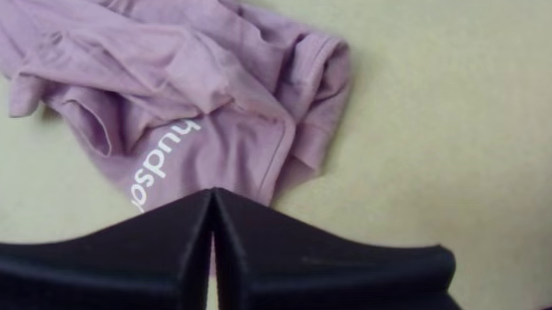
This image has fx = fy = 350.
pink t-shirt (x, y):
(136,59)
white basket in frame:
NO
